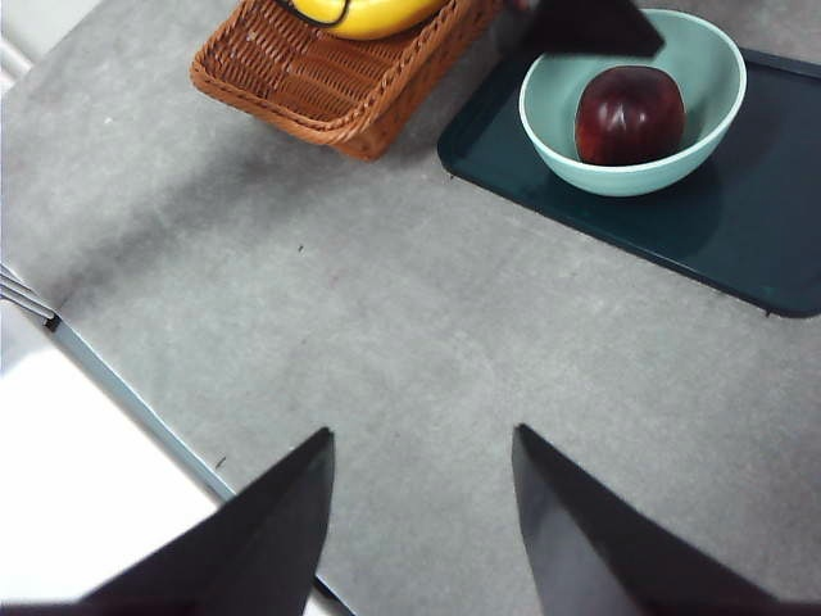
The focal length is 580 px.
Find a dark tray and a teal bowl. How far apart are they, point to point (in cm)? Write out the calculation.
Dark tray: pixel (736, 225), depth ≈ 33.0 cm
Teal bowl: pixel (699, 57), depth ≈ 34.0 cm
Gap in the image plane ≈ 10.1 cm
Depth gap = 34.0 − 33.0 = 1.0 cm
Straight-line distance = √(gap in the image plane² + depth gap²) = √(10.1² + 1.0²) = 10.1 cm
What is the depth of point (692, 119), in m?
0.352
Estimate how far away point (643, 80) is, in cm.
32.4
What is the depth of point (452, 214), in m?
0.399
